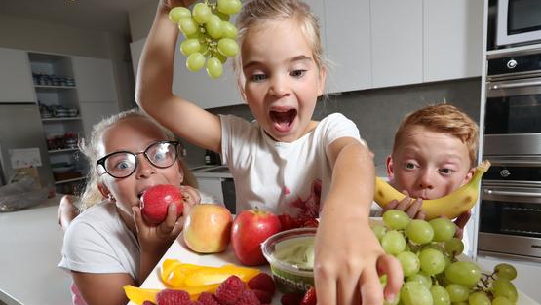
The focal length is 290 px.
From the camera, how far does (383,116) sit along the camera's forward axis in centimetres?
246

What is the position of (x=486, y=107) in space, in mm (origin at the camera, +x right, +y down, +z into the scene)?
(1289, -268, 1694)

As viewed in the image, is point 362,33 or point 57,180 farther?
point 57,180

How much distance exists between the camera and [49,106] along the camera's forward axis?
3.81m

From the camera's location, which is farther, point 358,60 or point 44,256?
point 358,60

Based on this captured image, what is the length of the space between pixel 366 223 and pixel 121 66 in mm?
5118

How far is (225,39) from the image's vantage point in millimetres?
428

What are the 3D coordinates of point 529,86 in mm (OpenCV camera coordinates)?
(1437, -368, 1572)

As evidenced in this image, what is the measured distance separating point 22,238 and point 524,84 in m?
2.71

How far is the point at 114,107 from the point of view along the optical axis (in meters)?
4.38

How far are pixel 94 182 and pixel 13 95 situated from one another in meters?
3.43

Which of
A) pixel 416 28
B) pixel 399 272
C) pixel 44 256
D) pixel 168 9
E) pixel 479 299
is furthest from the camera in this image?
pixel 416 28

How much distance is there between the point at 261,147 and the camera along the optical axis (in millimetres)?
791

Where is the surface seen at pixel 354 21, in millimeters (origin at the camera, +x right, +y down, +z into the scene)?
(634, -990, 2134)

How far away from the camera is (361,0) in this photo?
2076mm

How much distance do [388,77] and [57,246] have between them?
2217mm

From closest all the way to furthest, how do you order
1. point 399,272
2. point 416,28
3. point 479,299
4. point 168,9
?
point 399,272 → point 479,299 → point 168,9 → point 416,28

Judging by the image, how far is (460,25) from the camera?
180cm

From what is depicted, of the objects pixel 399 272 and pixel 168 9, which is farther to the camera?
pixel 168 9

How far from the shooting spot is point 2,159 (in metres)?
3.23

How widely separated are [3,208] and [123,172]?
193 centimetres

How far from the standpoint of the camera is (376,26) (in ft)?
6.75

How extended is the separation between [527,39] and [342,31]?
3.67 feet
